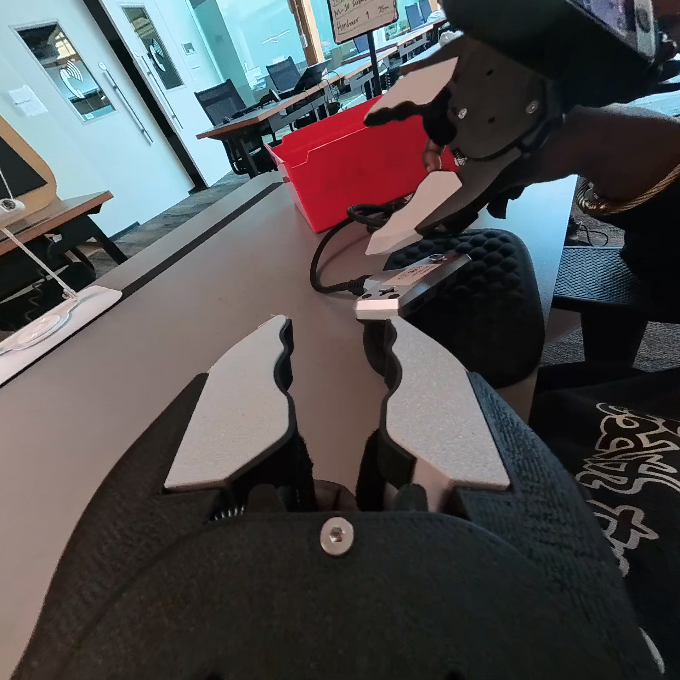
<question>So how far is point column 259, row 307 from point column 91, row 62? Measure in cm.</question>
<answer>My estimate is 528.3 centimeters.</answer>
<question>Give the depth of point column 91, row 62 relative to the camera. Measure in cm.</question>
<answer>The camera is 337.7 centimeters from point column 91, row 62.</answer>
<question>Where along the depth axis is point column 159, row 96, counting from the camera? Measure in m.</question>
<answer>3.777 meters or so.</answer>
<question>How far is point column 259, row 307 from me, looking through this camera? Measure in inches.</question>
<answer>Its depth is about 13.1 inches.</answer>
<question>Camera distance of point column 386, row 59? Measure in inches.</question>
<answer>Looks like 130.5 inches.</answer>
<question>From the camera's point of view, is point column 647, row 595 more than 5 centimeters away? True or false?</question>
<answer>True.</answer>
